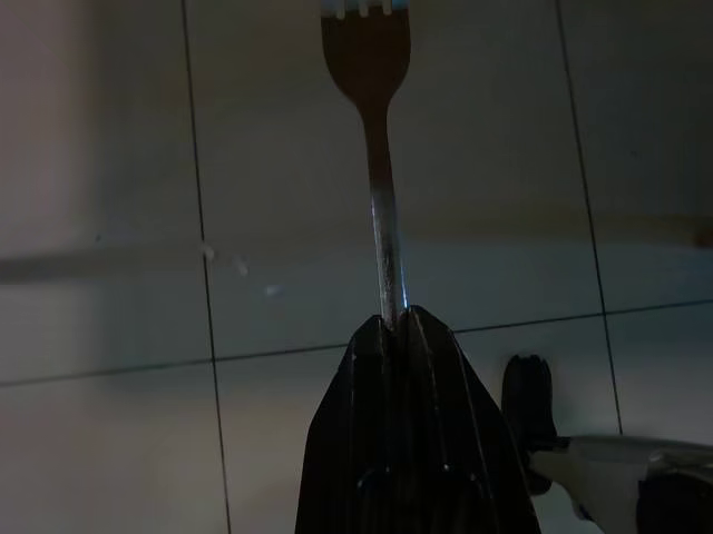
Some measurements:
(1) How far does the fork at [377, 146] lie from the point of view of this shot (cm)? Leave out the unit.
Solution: 11.3
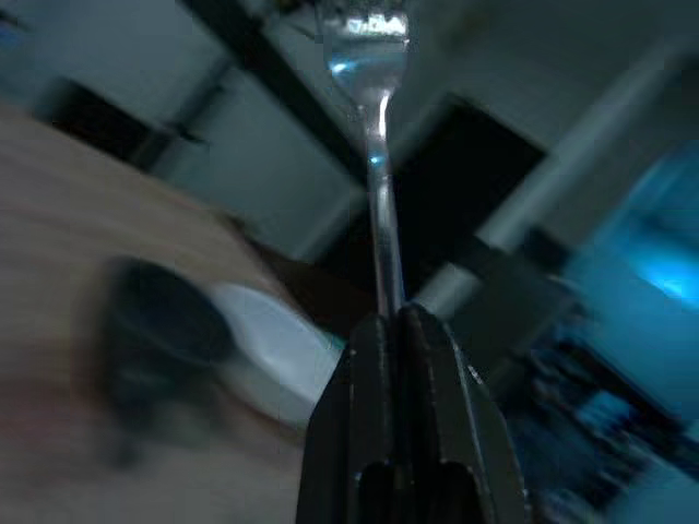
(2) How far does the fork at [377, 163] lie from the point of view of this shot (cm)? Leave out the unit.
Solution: 11.8
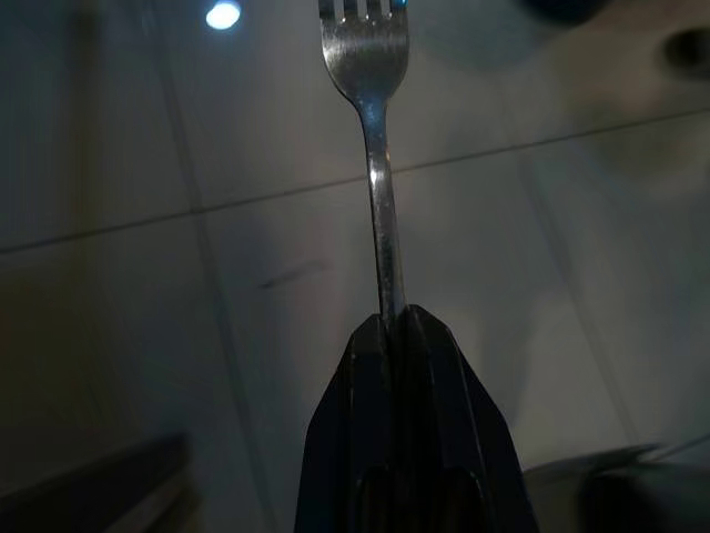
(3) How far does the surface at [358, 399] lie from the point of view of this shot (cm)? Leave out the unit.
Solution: 7.6
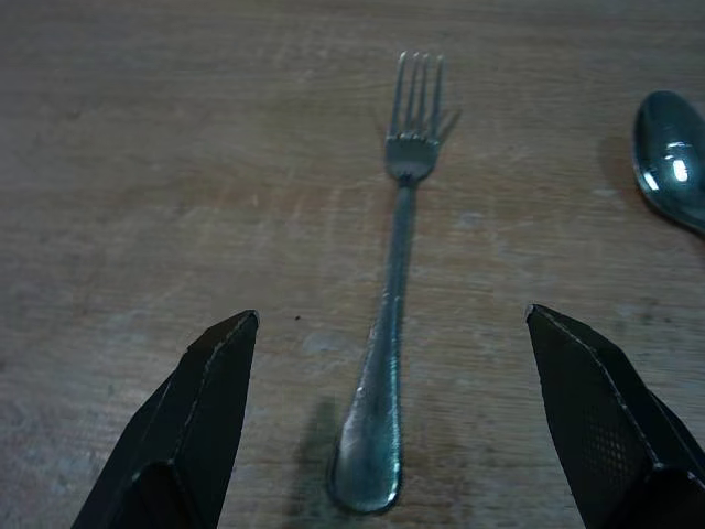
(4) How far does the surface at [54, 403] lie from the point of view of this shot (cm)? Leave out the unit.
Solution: 14.4
